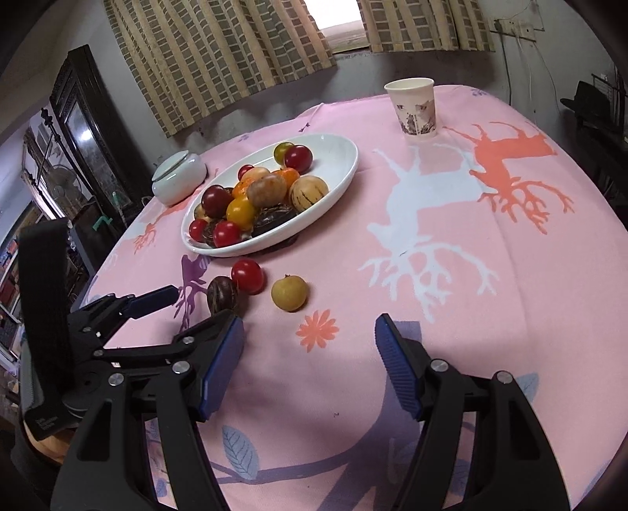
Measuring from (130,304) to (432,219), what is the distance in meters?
0.271

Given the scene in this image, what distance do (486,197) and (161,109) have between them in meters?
1.362

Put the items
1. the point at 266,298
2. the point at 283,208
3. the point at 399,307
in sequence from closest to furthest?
the point at 399,307, the point at 266,298, the point at 283,208

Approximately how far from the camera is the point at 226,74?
0.714m

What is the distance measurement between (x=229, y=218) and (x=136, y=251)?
0.293m

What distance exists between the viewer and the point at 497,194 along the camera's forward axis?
172 mm

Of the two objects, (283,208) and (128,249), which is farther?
(128,249)

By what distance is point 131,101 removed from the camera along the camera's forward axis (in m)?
0.892

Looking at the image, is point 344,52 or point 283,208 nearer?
point 283,208

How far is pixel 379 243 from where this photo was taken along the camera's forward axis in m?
0.201

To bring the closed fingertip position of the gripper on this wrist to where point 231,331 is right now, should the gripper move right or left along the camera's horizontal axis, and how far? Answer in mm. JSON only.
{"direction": "left", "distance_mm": 37}

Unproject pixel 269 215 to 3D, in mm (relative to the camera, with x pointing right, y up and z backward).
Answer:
(-40, 40, -229)

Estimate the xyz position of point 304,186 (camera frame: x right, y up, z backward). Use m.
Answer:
(-0.007, 0.070, -0.233)

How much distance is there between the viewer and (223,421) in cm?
14.1

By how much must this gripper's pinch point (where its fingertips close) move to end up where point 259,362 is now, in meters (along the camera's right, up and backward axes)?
(-0.040, -0.044, -0.039)

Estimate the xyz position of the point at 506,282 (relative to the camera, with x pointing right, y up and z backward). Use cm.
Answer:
(13.6, -1.8, -12.7)

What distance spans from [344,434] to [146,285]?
329 millimetres

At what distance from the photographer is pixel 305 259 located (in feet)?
0.729

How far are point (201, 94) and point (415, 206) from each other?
1.133 m

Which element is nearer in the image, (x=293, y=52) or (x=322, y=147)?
(x=322, y=147)

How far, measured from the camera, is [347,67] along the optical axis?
2.380ft

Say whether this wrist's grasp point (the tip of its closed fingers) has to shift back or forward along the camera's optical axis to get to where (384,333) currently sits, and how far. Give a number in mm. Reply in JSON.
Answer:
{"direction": "back", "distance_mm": 21}

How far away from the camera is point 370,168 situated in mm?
280

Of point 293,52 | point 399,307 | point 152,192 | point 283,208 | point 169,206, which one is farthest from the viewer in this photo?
point 152,192

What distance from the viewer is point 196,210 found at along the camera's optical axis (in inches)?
11.50

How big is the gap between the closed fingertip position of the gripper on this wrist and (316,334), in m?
0.044

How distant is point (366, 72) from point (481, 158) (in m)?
0.797
